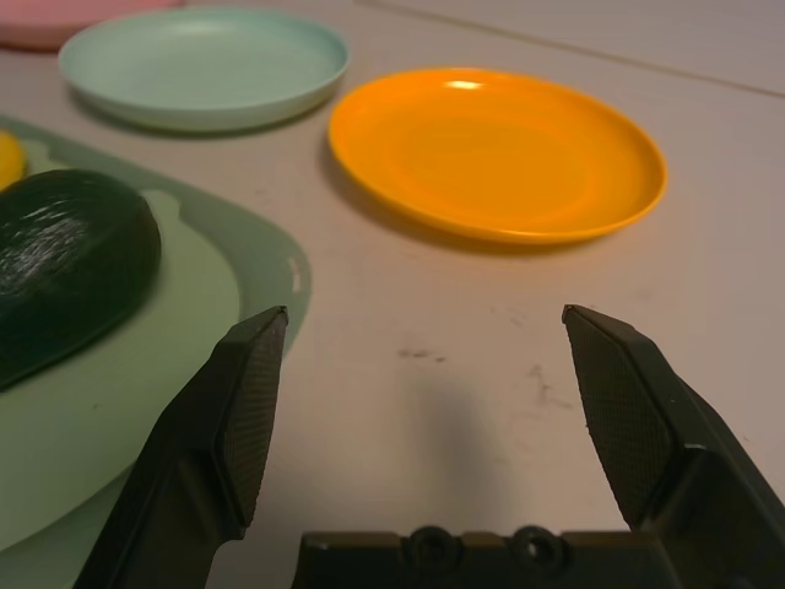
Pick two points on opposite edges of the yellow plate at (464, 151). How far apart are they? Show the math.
Actual size ≈ 19.8 cm
Endpoints: (330, 132), (665, 180)
Apparent size = √((665 − 330)² + (180 − 132)²) = 338 px
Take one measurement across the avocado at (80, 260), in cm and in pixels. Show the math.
Actual size ≈ 7.2 cm
Endpoints: (80, 171), (80, 347)
Apparent size = 347 − 171 = 176 px
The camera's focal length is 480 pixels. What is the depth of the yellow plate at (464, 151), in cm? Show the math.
Depth = focal length × actual size ÷ apparent size = 480 × 19.8 ÷ 338 = 28.1 cm
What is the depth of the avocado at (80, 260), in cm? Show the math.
Depth = focal length × actual size ÷ apparent size = 480 × 7.2 ÷ 176 = 19.6 cm
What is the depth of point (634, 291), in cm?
24.1
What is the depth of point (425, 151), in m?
0.31
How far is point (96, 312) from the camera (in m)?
0.19
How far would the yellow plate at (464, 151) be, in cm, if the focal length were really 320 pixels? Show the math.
Depth = focal length × actual size ÷ apparent size = 320 × 19.8 ÷ 338 = 18.7 cm
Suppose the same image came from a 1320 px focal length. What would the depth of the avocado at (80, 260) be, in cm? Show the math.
Depth = focal length × actual size ÷ apparent size = 1320 × 7.2 ÷ 176 = 54.0 cm
